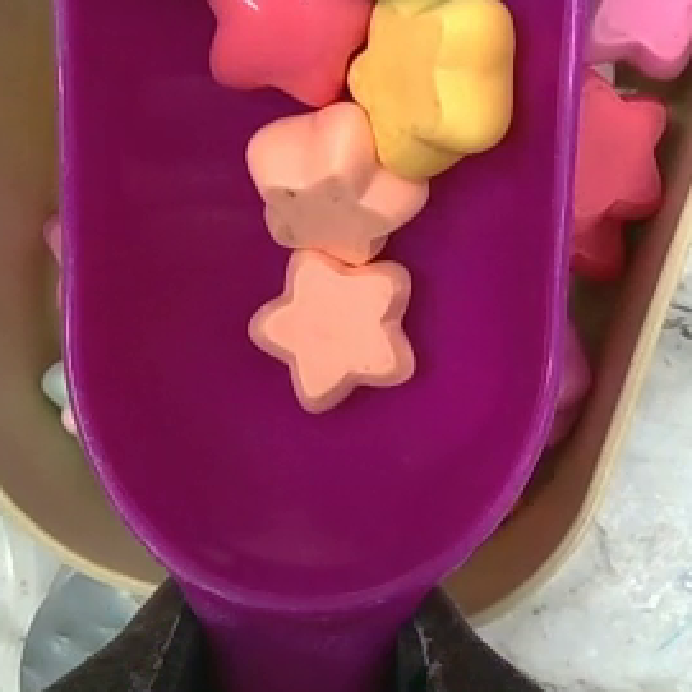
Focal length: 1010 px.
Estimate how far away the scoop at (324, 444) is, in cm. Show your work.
True size ≈ 5.4 cm
Opposite edges: (88, 444), (540, 444)
Size in the image = 540 - 88 = 452 px
Depth = focal length * true size / size in the image = 1010 * 5.4 / 452 = 12.1 cm
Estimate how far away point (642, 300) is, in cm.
13.9
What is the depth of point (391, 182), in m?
0.13
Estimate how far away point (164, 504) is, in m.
0.12
